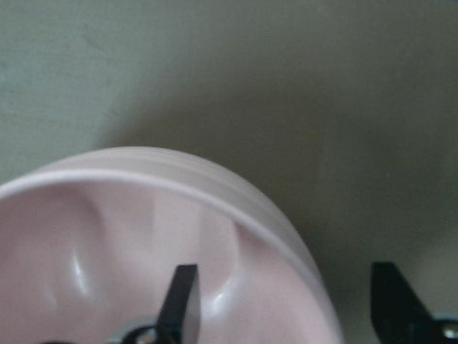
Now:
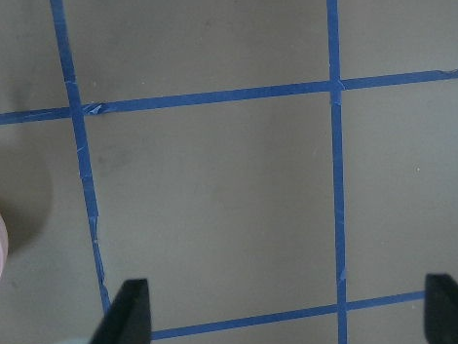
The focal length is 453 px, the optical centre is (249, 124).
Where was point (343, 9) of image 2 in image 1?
out of view
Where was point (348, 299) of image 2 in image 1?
out of view
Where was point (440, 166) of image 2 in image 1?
out of view
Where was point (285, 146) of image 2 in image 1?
[429, 149]
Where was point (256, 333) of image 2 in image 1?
out of view
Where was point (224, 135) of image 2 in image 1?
[271, 81]
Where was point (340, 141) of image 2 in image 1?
out of view
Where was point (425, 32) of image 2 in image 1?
out of view
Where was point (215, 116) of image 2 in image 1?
[258, 20]
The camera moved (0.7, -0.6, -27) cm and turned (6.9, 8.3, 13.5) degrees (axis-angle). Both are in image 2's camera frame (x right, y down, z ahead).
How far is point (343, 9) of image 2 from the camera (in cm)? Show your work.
Same point in image 1: out of view, so can't triangulate
Estimated depth: about 40.8 cm
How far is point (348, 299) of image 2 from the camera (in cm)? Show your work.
Same point in image 1: out of view, so can't triangulate
Estimated depth: about 47.7 cm
